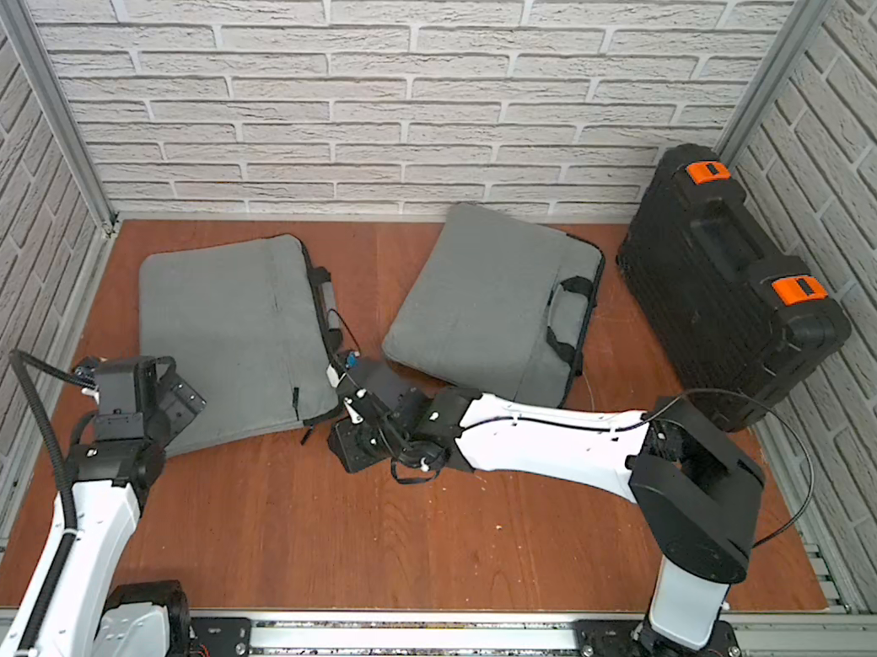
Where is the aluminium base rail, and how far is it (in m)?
(455, 654), 0.767 m
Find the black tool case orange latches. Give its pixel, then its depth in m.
(729, 310), 0.855 m
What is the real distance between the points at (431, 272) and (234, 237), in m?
0.400
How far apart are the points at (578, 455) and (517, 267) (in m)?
0.617
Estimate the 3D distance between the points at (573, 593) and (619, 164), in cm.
76.7
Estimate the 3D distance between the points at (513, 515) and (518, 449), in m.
0.363
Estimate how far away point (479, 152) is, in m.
1.157
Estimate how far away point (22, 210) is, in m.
0.974
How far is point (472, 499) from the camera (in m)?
0.883
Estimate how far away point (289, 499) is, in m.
0.877
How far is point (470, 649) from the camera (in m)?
0.769
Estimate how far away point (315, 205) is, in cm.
125.1
